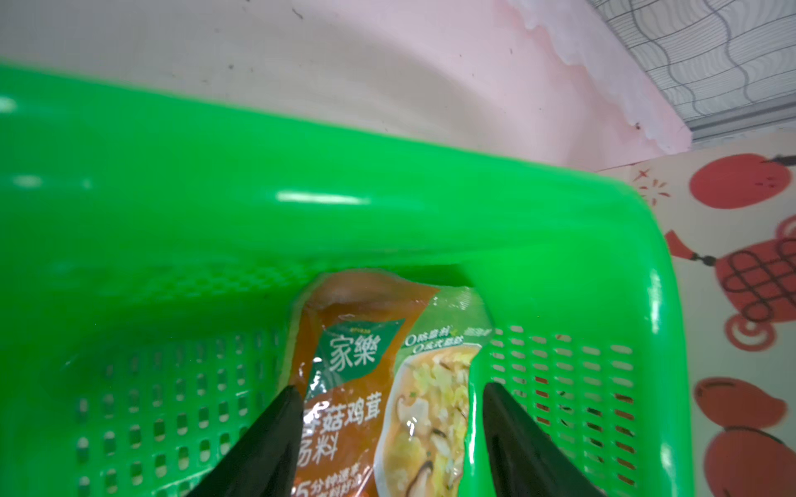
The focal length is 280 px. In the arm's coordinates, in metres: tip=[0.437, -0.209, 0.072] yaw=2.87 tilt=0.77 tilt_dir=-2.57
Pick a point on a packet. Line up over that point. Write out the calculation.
Packet: pixel (388, 337)
Spot straight below the gripper: (361, 375)
Gap right in the image ≈ 0.012 m
Gap up in the image ≈ 0.013 m
Image right, in the arm's axes = (cos(yaw), sin(yaw)) = (cos(2.87), sin(2.87)) = (-0.963, 0.268)
Image up, in the arm's axes = (-sin(yaw), cos(yaw)) = (-0.268, -0.963)
Move = gap right × image right + gap up × image up = 0.012 × (-0.963, 0.268) + 0.013 × (-0.268, -0.963) = (-0.015, -0.009) m
Goal = tip + move = (0.437, -0.209) + (-0.015, -0.009) = (0.422, -0.218) m
Distance to move = √((-0.015)² + (-0.009)²) = 0.017 m
Lined up already (within 0.02 m)? 0.017 < 0.02, so yes
